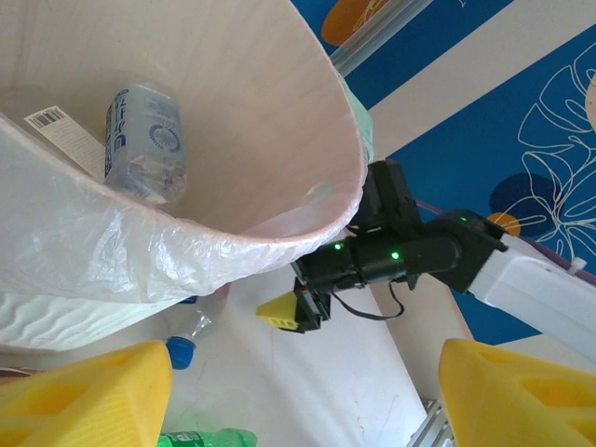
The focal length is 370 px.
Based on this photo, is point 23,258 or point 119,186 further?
point 119,186

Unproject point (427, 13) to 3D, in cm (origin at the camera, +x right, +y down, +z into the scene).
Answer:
(24.7, -40.0, 69.3)

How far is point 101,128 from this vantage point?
1.182ft

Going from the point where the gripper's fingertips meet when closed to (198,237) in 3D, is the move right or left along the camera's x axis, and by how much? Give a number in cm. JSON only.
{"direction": "left", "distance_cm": 3.6}

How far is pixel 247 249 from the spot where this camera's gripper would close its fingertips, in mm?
61

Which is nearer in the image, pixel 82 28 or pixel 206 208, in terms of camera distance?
pixel 82 28

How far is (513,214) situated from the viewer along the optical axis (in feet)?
2.083

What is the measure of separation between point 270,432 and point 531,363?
1.457 ft

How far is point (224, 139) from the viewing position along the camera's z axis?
1.168 feet

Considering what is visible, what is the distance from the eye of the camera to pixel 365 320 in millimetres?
687

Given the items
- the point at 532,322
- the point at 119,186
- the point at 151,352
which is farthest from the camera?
the point at 532,322

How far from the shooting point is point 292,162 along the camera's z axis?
0.307 m

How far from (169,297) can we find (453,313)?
2.190 ft

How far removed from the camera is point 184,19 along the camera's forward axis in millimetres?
304

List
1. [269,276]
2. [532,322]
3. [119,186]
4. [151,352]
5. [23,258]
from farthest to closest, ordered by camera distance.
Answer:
[269,276] > [532,322] > [119,186] > [23,258] > [151,352]

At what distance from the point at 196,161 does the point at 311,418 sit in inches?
14.75

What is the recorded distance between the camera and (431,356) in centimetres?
74.0

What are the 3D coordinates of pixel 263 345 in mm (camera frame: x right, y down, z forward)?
(-48, 166, 497)

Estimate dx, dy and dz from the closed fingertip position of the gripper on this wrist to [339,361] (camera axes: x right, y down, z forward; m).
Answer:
(0.064, 0.189, 0.496)

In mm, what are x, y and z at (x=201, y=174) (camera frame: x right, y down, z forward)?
(-101, -50, 381)

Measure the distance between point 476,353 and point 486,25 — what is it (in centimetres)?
73.1

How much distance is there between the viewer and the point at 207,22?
0.306m

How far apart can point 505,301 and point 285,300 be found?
0.251m

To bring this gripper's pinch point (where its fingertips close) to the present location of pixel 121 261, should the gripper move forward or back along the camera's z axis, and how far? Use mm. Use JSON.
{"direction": "forward", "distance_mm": 35}

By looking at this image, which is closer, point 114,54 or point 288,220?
point 288,220

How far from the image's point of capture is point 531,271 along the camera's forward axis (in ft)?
0.987

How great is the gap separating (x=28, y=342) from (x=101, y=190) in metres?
0.230
